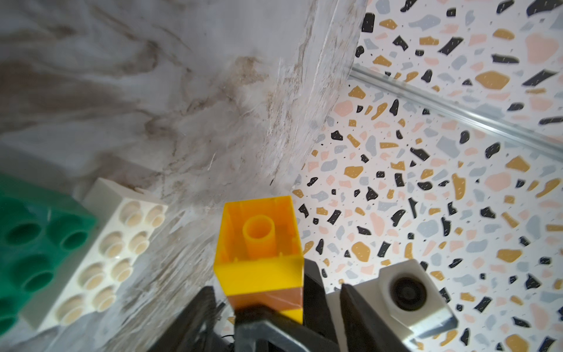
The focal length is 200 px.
Query: distance gripper fingertips→the white studded lego brick located at (130,211) (metres)?
Result: It measures 0.081m.
Query: Tell me the gap between the fingertips and the green brick located at (47,225). [metres]
Result: Estimated at 0.093m.
